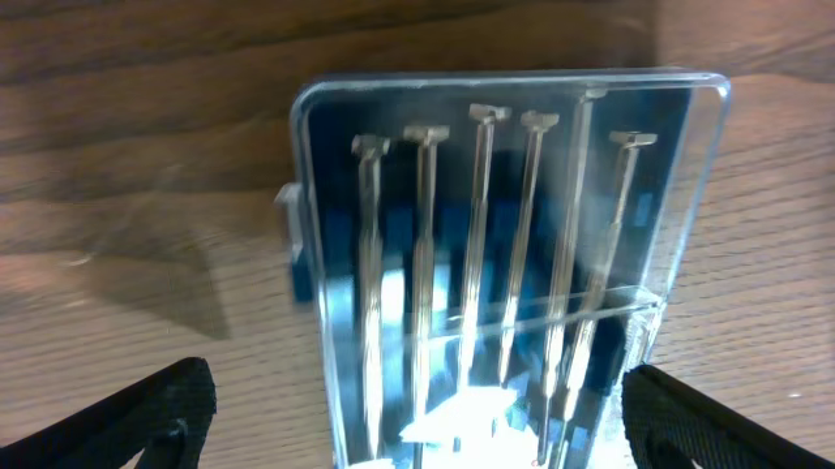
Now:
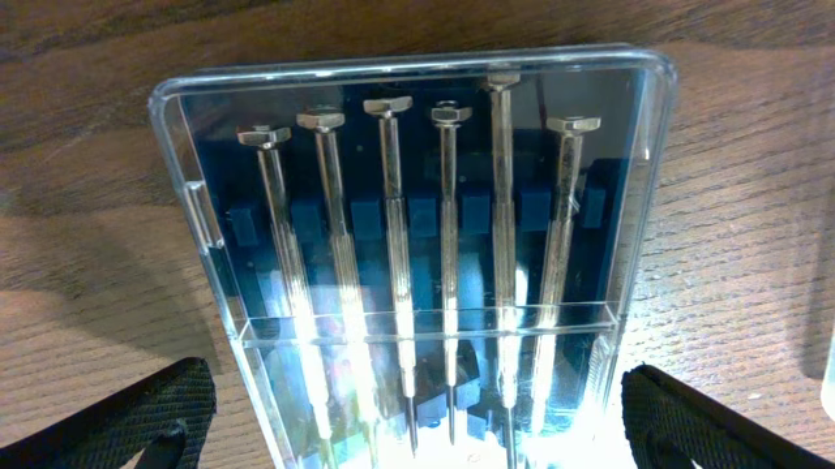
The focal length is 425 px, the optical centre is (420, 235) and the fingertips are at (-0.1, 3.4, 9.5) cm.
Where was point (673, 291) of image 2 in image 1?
[735, 291]
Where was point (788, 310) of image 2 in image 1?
[831, 314]
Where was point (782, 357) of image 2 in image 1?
[822, 359]
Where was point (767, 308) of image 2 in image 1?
[815, 311]
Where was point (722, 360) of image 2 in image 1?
[770, 358]
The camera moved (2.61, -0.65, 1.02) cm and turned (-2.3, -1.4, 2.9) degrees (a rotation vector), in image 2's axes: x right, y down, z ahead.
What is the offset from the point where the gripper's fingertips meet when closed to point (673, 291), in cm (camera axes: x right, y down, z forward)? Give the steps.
Match in image 1: (735, 291)
Lens distortion: small
Without the rotation = (735, 291) rotated by (2.3, 1.4, -2.9) degrees = (752, 258)
Shift in x = 752 - 673 = 79 px
Pixels from centre = 752 - 420 = 332 px
Depth = (focal length * move right - pixels from centre * move ahead) / shift = (425 * 2.61 - 332 * 1.02) / 79 = (1109.25 - 338.64) / 79 = 770.61 / 79 = 9.8 cm
Right of the camera = (x - centre x) * depth / focal length = (673 - 420) * 9.8 / 425 = 5.8 cm
Down from the camera = (y - centre y) * depth / focal length = (291 - 235) * 9.8 / 425 = 1.3 cm
Offset = (right, down, depth) - fingertips = (5.8, 1.3, 9.8) - (-0.1, 3.4, 9.5) = (5.9, -2.1, 0.3) cm
If I closed now, would that point be between the fingertips? no
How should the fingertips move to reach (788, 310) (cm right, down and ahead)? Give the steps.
Match in image 1: (831, 314)
Lens distortion: small
Without the rotation = (831, 314) rotated by (2.3, 1.4, -2.9) degrees = (852, 277)
Shift in x = 852 - 788 = 64 px
Pixels from centre = 852 - 420 = 432 px
Depth = (focal length * move right - pixels from centre * move ahead) / shift = (425 * 2.61 - 432 * 1.02) / 64 = (1109.25 - 440.64) / 64 = 668.61 / 64 = 10.4 cm
Right of the camera = (x - centre x) * depth / focal length = (788 - 420) * 10.4 / 425 = 9.0 cm
Down from the camera = (y - centre y) * depth / focal length = (310 - 235) * 10.4 / 425 = 1.8 cm
Offset = (right, down, depth) - fingertips = (9.0, 1.8, 10.4) - (-0.1, 3.4, 9.5) = (9.1, -1.6, 0.9) cm
If I closed now, would that point be between the fingertips? no
